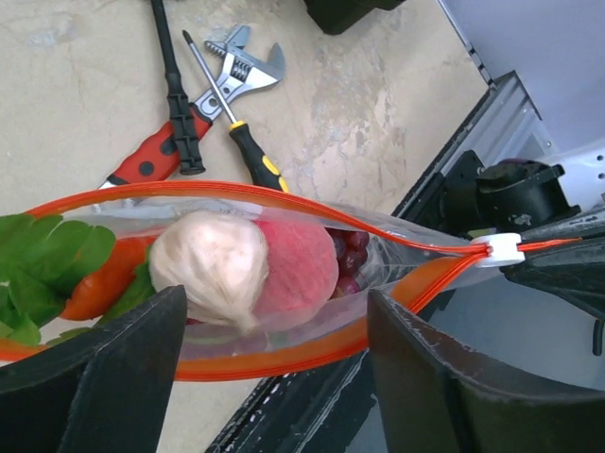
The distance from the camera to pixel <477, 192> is 47.7 cm.
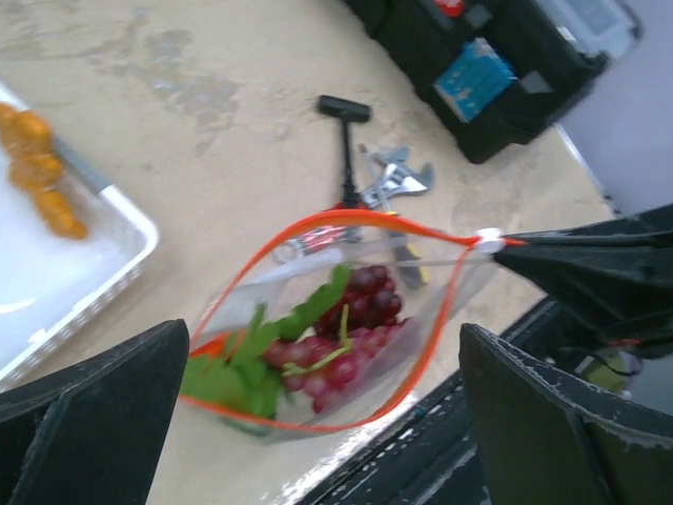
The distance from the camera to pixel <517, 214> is 66.5 cm.
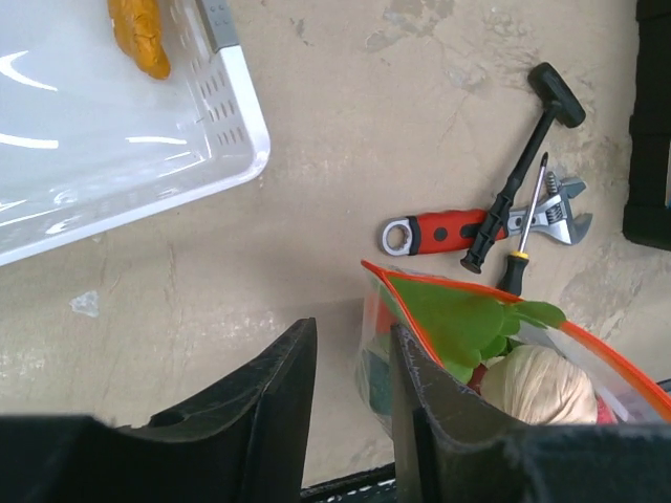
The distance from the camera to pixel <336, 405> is 39.0 cm.
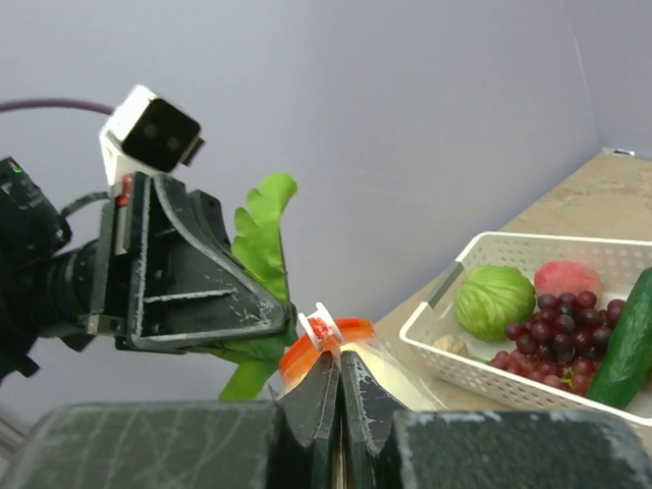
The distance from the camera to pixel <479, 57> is 67.3 cm.
